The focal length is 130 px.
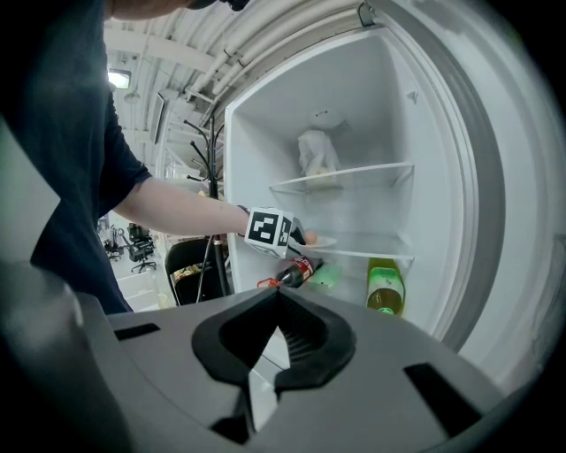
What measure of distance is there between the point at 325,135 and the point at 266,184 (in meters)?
0.268

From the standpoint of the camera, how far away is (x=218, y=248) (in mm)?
791

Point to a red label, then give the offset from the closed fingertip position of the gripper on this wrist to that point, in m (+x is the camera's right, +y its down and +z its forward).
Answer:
(306, 266), offset (0.096, 0.105, 0.371)

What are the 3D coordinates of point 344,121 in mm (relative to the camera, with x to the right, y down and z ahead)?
(214, -353, 370)

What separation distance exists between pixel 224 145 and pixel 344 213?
53.7cm

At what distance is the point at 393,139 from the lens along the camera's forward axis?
1.037 ft

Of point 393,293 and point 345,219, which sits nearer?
point 393,293

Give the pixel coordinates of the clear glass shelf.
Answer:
[363,252]

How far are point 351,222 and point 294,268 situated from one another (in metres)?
0.323

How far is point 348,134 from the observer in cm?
44.0

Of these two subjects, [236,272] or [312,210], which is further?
[312,210]

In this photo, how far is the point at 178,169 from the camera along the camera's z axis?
89.4 cm

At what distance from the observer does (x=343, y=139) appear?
1.552ft

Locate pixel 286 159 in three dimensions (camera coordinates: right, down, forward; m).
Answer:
(0.016, -0.272, 0.532)

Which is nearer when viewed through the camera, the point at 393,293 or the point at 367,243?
the point at 393,293

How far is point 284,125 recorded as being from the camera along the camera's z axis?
0.407 metres

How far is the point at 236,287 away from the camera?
38.0 centimetres

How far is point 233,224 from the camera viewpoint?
273mm

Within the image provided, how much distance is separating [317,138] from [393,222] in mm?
428
